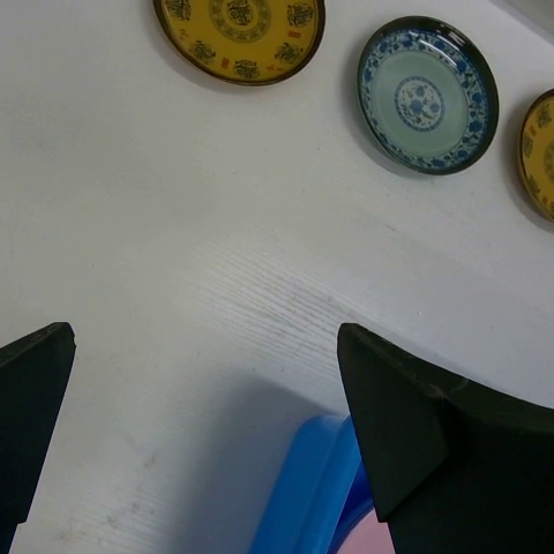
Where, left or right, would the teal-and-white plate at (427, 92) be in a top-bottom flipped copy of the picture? Right.
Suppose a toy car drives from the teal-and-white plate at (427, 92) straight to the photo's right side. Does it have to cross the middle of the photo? No.
